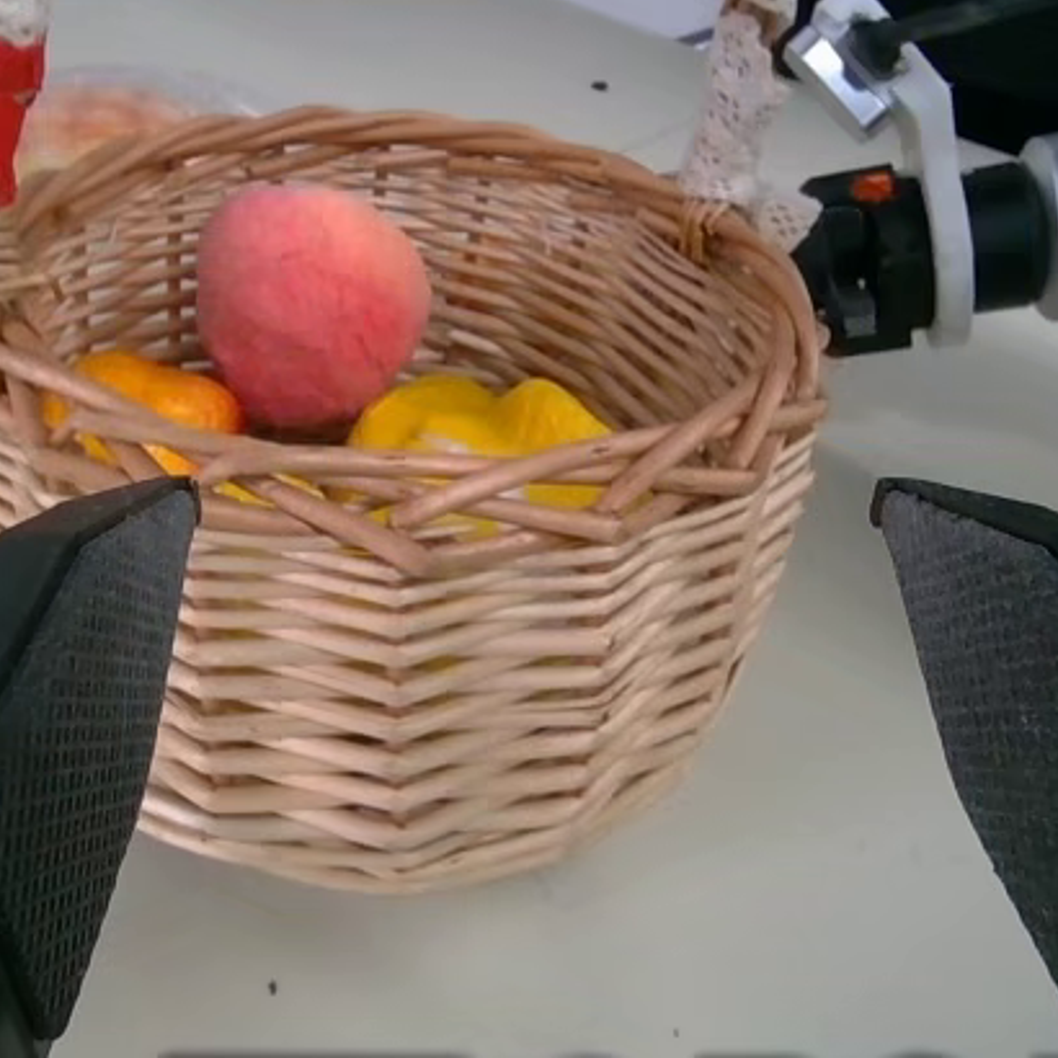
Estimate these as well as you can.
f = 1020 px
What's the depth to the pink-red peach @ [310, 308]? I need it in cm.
Maybe 26.9 centimetres.
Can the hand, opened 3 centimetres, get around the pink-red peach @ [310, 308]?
no
